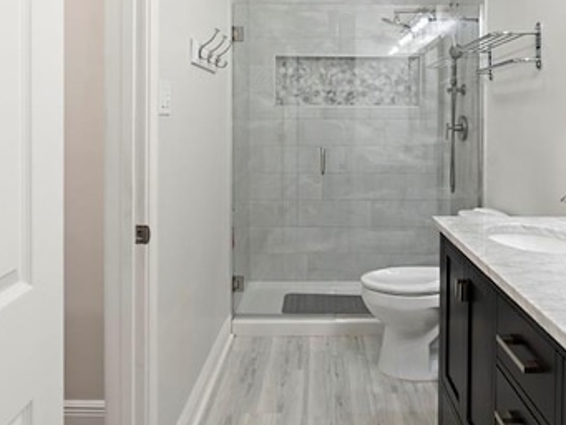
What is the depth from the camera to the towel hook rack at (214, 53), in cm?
261.5
